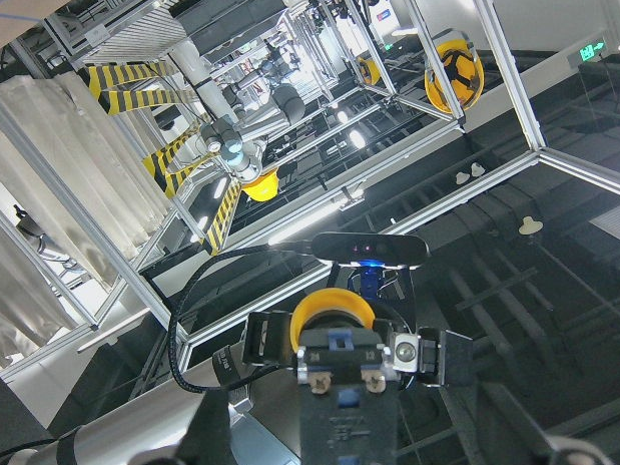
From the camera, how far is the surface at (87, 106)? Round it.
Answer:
295 cm
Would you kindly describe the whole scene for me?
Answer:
This is a tilted indoor view of a workshop-like space with a dark ceiling, strip lights and a framework of silver metal bars. Pale curtains and yellow-and-black striped parts are on the left, and yellow helmet-like items are further up. Mechanical parts with a yellow-orange ring and a black cable fill the lower middle.
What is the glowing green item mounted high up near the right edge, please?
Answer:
A lit green exit sign
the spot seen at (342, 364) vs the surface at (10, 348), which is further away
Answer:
The surface at (10, 348)
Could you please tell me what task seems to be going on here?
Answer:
No clear task can be made out, as the camera is tilted and looking up towards the ceiling and the metal framework.
